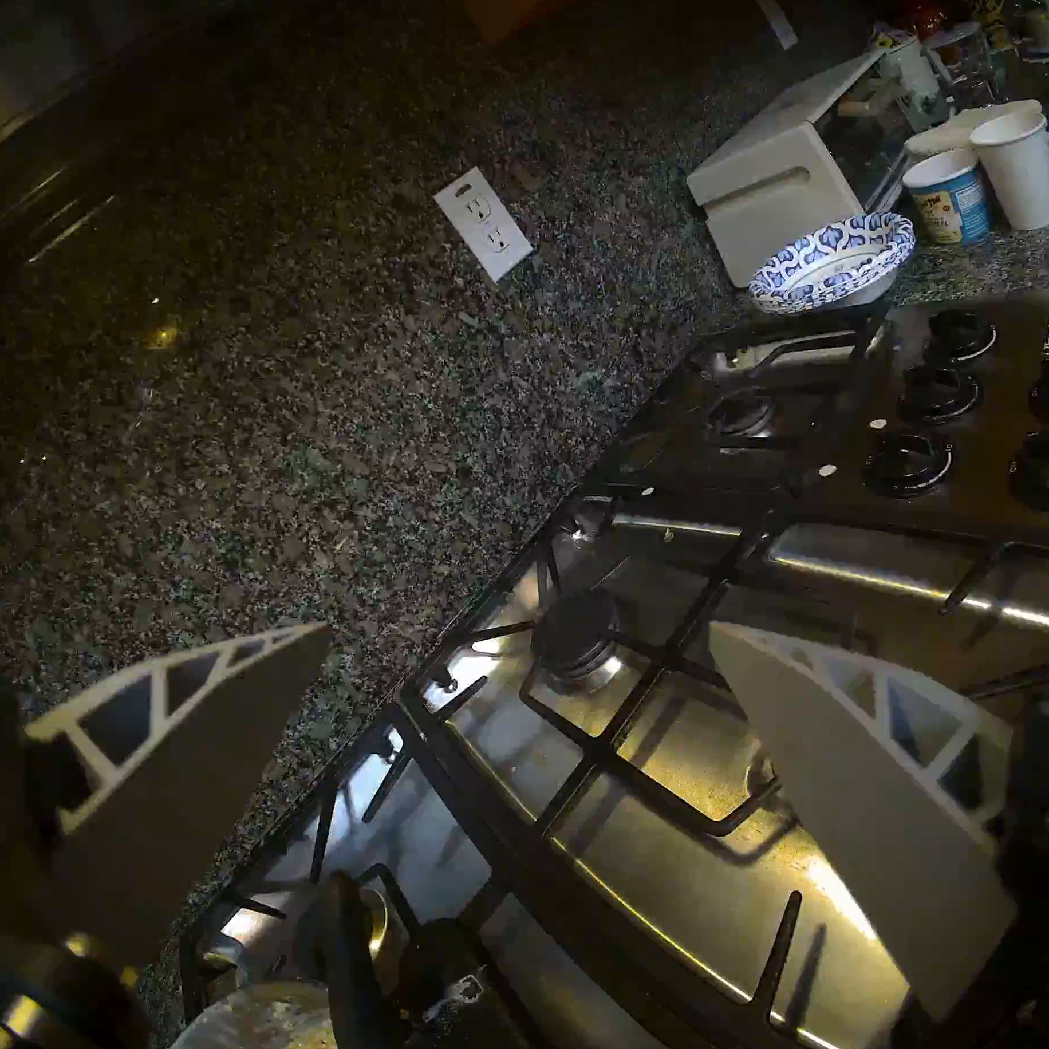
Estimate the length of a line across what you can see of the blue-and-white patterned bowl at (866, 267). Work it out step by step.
Real size ≈ 17.3 cm
Edge pixels: (750, 292), (913, 243)
Size in pixels = √((913 − 750)² + (292 − 243)²) = 170 px
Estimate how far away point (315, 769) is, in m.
0.545
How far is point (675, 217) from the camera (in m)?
0.760
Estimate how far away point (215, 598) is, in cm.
49.2
